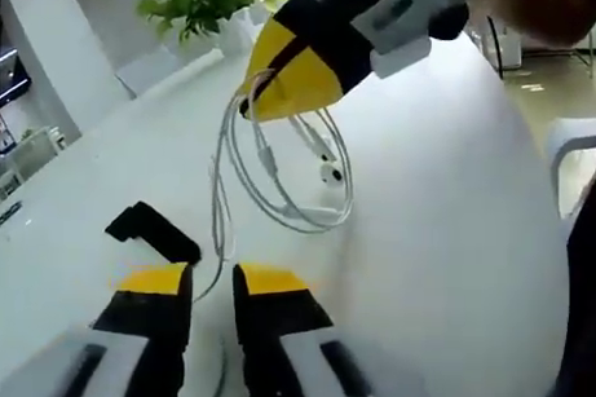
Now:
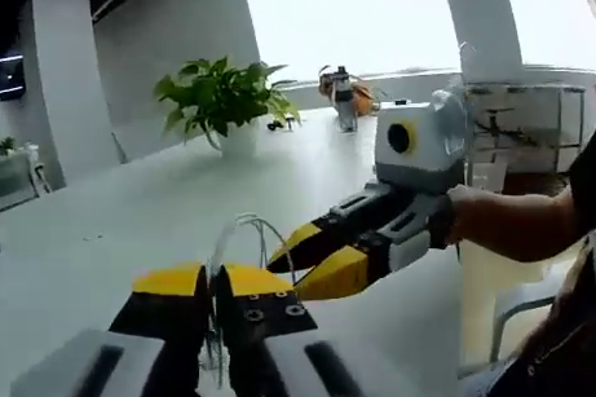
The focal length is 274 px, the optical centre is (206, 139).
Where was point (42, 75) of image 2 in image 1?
[38, 57]
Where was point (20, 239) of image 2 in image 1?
[43, 194]
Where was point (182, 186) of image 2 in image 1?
[187, 89]
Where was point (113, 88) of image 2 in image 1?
[112, 46]
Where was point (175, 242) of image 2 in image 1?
[178, 126]
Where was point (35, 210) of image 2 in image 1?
[55, 165]
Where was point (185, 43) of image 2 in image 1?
out of view
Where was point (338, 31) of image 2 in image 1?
out of view
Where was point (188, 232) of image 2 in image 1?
[191, 114]
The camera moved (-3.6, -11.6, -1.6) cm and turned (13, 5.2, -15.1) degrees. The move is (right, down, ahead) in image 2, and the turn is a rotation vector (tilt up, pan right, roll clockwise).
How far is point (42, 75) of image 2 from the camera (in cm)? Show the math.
Match in image 1: (38, 57)
Lens distortion: too large to triangulate
Estimated depth ~ 223.6 cm
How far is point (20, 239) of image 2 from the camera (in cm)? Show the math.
Match in image 1: (43, 194)
Lens distortion: too large to triangulate
Estimated depth ~ 52.1 cm
